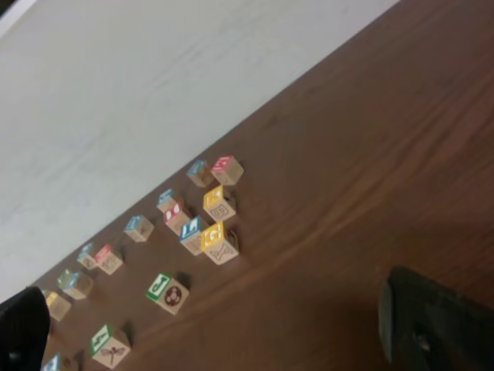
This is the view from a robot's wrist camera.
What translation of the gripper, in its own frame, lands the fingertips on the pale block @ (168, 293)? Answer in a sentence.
Move the gripper 41 mm to the left, 183 mm down and 204 mm forward.
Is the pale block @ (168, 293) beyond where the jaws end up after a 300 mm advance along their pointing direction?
no
